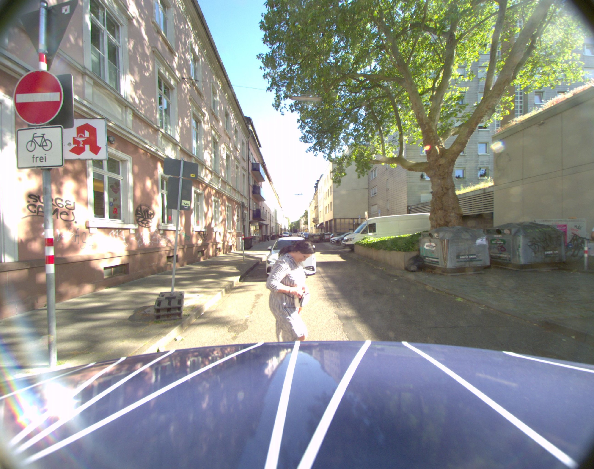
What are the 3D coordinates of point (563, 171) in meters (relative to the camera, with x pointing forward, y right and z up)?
(9.81, 12.47, 3.05)

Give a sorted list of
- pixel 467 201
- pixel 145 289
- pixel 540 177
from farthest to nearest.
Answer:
pixel 467 201
pixel 540 177
pixel 145 289

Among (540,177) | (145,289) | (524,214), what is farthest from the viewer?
(524,214)

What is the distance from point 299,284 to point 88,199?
19.0 feet

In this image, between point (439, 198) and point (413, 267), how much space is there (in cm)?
576

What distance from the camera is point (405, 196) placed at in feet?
77.1

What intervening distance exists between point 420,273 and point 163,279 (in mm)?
9105

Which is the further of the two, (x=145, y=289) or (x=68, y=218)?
(x=145, y=289)

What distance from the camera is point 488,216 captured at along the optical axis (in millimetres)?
14710

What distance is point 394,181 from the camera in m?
25.9

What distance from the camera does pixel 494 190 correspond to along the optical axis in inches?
519

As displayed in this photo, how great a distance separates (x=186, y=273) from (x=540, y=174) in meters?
17.5

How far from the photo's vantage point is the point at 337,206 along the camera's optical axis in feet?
115

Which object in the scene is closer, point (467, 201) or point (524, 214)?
point (524, 214)

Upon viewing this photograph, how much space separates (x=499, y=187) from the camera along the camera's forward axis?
12860 millimetres

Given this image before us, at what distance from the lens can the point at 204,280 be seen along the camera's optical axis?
7010 millimetres

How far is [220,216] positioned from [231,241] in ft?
9.35

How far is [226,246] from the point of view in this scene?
14.5m

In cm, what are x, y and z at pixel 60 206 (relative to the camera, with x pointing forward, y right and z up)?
(430, -490, 63)

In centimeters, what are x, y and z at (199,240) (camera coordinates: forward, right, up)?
(1052, -496, -20)

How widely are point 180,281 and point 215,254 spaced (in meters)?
5.85

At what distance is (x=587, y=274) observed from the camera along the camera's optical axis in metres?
6.48

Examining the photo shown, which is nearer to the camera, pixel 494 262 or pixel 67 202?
pixel 67 202
